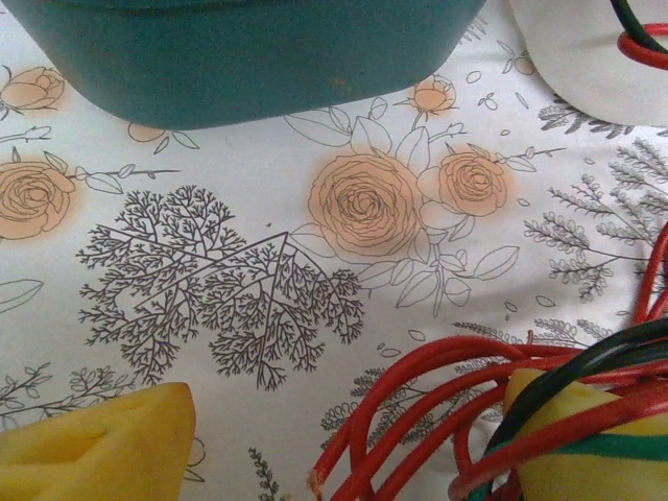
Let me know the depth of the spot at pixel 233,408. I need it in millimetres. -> 112 mm
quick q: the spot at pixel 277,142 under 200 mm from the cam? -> yes
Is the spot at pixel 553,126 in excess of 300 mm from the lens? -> no
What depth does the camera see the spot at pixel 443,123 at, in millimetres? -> 154 mm
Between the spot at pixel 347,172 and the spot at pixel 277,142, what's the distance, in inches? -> 1.0 in
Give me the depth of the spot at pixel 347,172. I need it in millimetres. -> 141 mm
